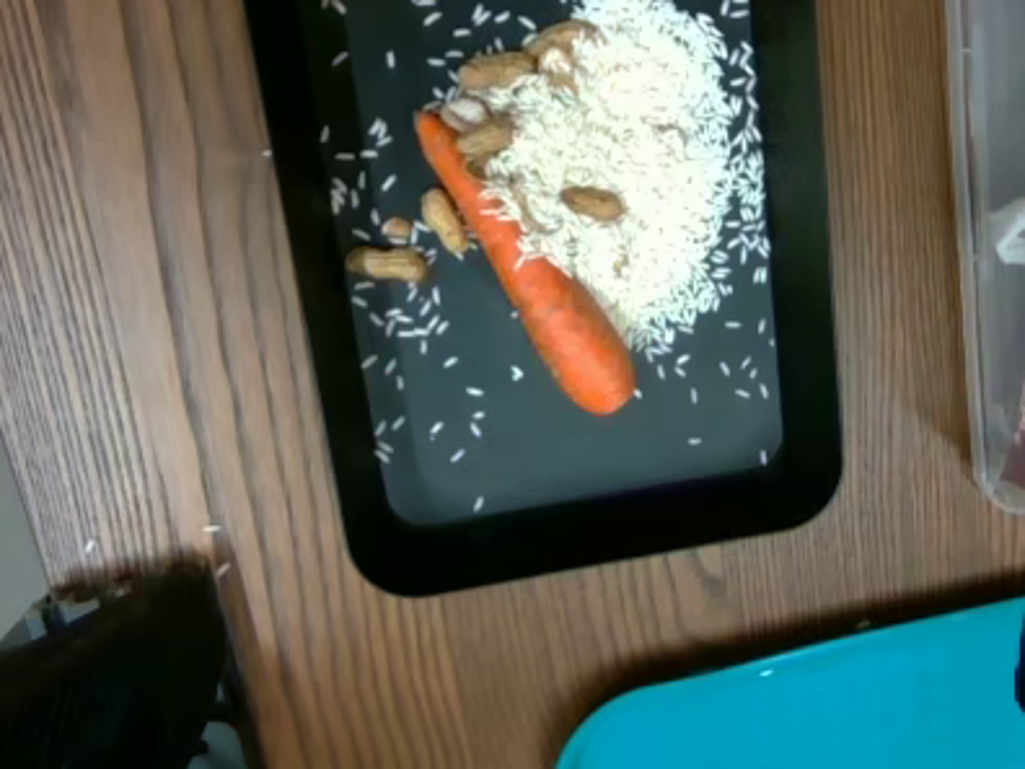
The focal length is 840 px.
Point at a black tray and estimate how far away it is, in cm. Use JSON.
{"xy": [640, 482], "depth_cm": 35.1}
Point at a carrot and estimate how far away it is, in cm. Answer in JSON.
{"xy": [578, 343], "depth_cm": 31.1}
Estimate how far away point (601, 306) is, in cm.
32.0
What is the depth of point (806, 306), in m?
0.347
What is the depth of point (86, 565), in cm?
31.7
